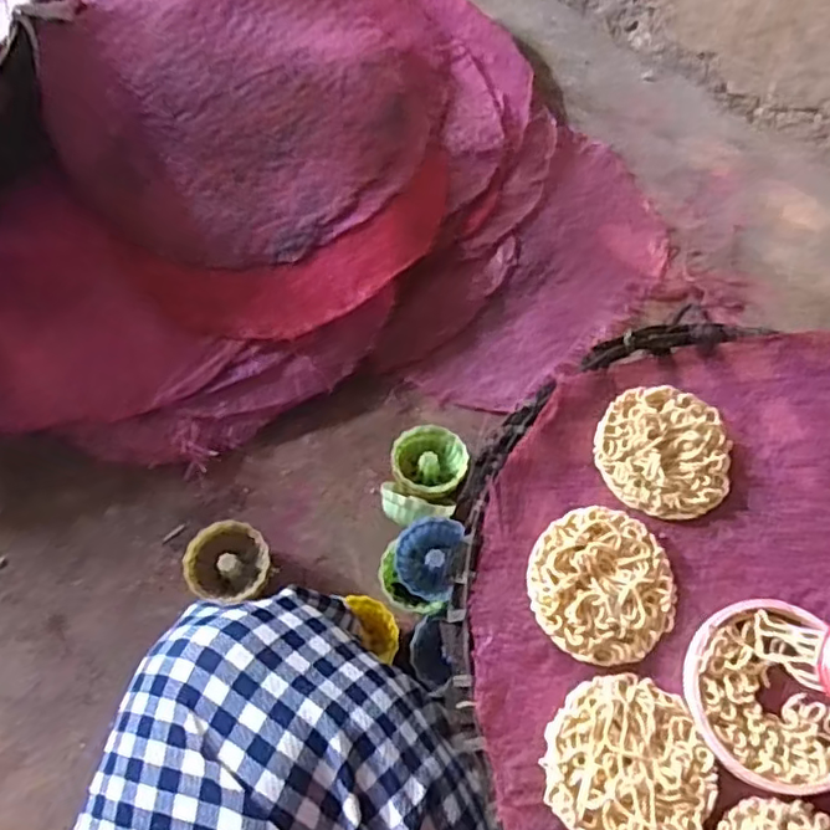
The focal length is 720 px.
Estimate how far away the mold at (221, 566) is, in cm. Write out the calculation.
Edges: (181, 561), (271, 561)
Physical size ≈ 7.1 cm
Apparent size = 271 - 181 = 90 px
Depth = focal length * physical size / apparent size = 720 * 7.1 / 90 = 56.8 cm
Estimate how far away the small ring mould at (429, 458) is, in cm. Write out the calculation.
Edges: (390, 463), (469, 463)
Physical size ≈ 6.7 cm
Apparent size = 469 - 390 = 79 px
Depth = focal length * physical size / apparent size = 720 * 6.7 / 79 = 61.1 cm
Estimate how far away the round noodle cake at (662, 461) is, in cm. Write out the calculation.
Edges: (592, 452), (730, 452)
Physical size ≈ 7.8 cm
Apparent size = 730 - 592 = 138 px
Depth = focal length * physical size / apparent size = 720 * 7.8 / 138 = 40.7 cm
